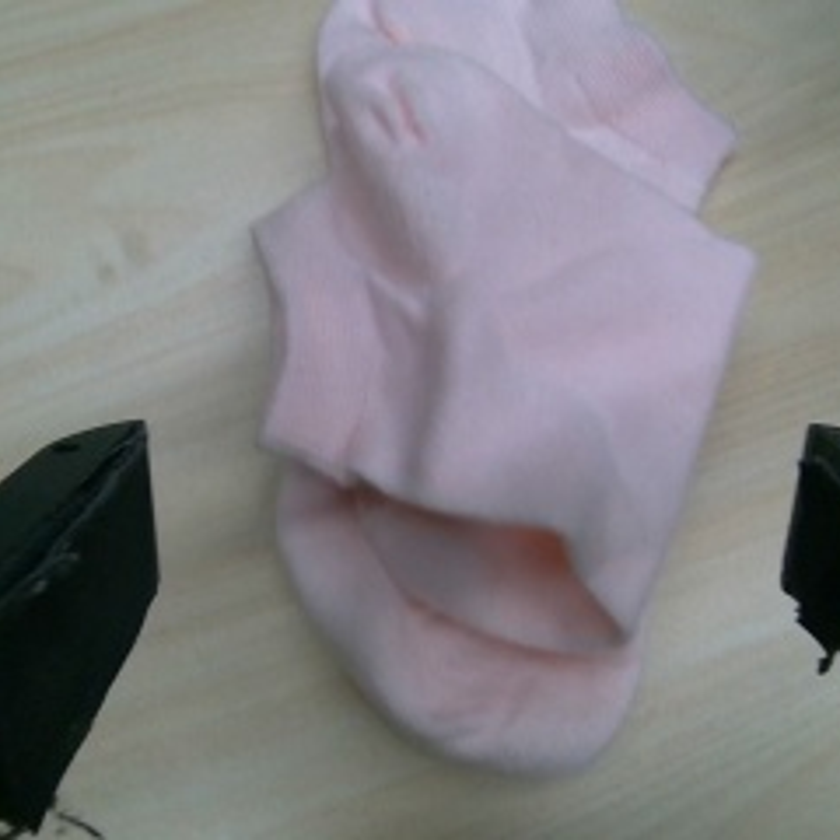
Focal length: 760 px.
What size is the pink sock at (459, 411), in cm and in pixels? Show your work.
True size ≈ 12.1 cm
Edges: (378, 701), (542, 118)
Apparent size = √((542 − 378)² + (701 − 118)²) = 606 px
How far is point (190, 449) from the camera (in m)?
0.168
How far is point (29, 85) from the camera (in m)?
0.181
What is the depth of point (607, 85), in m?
0.185
